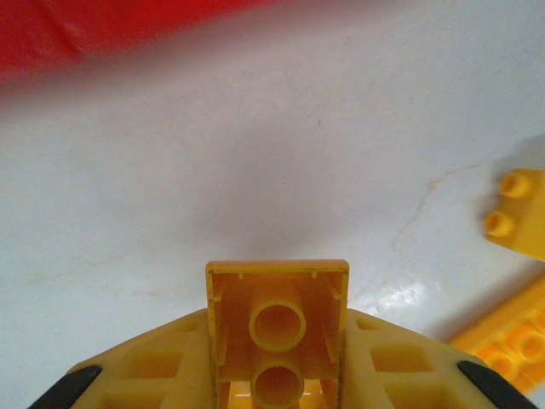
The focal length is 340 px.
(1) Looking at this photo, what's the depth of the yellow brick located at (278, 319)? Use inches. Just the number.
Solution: 3.1
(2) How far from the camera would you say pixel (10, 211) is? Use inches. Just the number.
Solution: 5.0
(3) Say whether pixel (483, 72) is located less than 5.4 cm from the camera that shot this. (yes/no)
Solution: no
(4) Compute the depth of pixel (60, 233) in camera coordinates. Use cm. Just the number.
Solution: 12.9
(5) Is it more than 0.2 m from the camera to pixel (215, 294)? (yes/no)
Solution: no
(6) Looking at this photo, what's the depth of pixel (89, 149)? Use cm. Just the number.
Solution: 12.5
